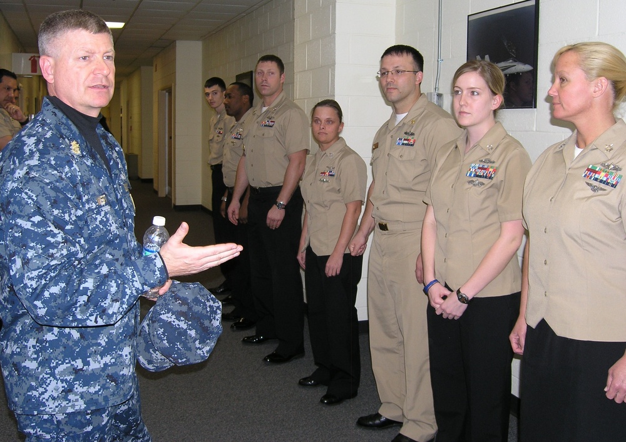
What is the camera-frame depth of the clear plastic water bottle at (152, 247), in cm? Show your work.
Edge pixels: (160, 215), (145, 297)
True size parallel to the image plane ≈ 21.2 cm
Apparent size = √((160 − 145)² + (297 − 215)²) = 83 px
Focal length ≈ 570 px
Depth = focal length × true size ÷ apparent size = 570 × 21.2 ÷ 83 = 145.6 cm
